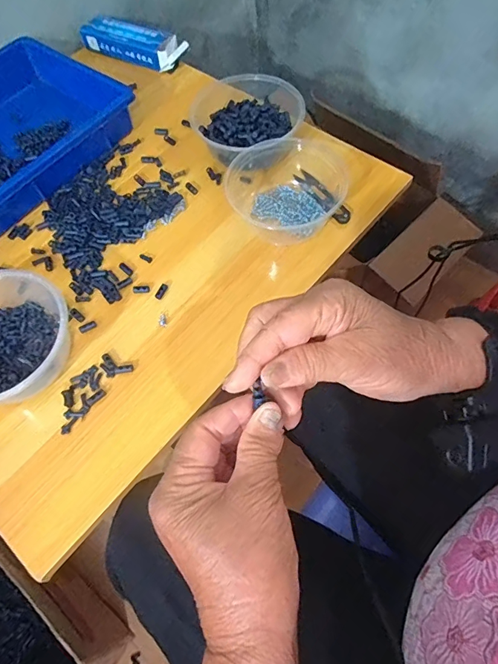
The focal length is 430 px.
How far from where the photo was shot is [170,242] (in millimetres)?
523

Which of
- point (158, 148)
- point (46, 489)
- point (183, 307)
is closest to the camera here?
point (46, 489)

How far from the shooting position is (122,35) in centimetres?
68.0

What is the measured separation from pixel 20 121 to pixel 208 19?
0.49m

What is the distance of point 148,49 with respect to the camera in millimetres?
670

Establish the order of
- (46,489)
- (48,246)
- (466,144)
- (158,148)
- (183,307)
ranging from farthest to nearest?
(466,144), (158,148), (48,246), (183,307), (46,489)

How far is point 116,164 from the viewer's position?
23.17 inches

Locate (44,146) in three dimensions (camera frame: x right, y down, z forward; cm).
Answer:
(-29.1, -26.3, 60.7)

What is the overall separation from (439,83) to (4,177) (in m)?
0.81

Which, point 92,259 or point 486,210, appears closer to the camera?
point 92,259

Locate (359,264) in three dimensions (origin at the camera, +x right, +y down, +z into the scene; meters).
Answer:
(0.227, -0.137, 0.874)

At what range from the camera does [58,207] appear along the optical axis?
557 millimetres

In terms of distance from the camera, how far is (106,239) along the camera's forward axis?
0.53 metres

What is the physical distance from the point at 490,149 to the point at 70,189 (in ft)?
2.67

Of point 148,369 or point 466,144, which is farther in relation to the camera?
point 466,144

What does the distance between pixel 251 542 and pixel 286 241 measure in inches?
14.76

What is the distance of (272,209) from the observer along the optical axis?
530 millimetres

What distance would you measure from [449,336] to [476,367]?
0.076 ft

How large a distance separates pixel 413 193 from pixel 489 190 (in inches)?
6.44

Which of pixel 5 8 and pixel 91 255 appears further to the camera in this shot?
pixel 5 8

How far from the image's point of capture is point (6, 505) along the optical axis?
0.40 m

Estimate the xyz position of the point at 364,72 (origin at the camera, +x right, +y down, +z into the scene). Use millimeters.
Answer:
(247, -555, 916)

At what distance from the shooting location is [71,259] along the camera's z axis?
517mm
